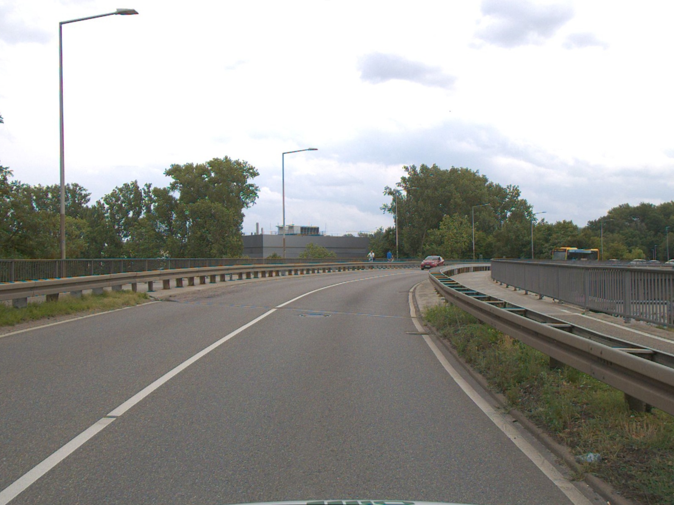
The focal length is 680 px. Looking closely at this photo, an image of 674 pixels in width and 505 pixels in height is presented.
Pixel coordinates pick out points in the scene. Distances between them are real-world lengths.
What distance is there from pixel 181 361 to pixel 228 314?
6762 millimetres

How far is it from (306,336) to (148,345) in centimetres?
299

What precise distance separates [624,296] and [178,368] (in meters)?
8.54

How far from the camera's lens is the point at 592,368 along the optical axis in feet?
19.9

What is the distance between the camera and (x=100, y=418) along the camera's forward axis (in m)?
6.20

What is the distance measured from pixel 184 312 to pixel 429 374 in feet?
28.7

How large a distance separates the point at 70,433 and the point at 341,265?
47.5 m

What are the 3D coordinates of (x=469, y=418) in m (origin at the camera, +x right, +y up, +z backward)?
(1.29, -1.55, -6.67)

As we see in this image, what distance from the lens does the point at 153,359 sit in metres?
9.47

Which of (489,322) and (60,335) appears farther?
(60,335)

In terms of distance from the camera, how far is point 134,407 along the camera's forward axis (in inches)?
259

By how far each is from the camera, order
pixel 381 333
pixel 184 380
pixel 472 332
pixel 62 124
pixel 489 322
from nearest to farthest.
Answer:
1. pixel 184 380
2. pixel 489 322
3. pixel 472 332
4. pixel 381 333
5. pixel 62 124

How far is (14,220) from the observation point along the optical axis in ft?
72.1

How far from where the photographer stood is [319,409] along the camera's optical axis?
682cm

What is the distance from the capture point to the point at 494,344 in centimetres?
994

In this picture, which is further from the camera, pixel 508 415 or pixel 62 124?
pixel 62 124

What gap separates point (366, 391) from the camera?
304 inches

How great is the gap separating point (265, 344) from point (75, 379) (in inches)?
150

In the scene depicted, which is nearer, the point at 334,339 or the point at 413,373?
the point at 413,373

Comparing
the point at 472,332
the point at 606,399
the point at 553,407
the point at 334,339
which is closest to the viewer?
the point at 553,407

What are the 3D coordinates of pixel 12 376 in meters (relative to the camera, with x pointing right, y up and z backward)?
(-3.85, -1.41, -8.02)

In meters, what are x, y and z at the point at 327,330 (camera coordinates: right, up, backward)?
(-0.18, -1.46, -13.39)

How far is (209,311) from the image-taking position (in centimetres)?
1650
